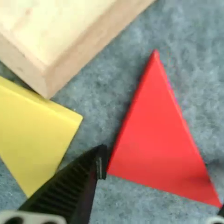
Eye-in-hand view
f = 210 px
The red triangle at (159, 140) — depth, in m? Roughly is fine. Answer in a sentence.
From the viewpoint of this photo, the red triangle at (159, 140) is 0.10 m away.
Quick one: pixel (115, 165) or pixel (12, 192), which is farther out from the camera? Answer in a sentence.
Between pixel (115, 165) and pixel (12, 192), the one that lies farther from the camera is pixel (12, 192).
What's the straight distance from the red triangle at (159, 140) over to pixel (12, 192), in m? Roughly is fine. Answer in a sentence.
The direct distance between the red triangle at (159, 140) and pixel (12, 192) works out to 0.10 m.
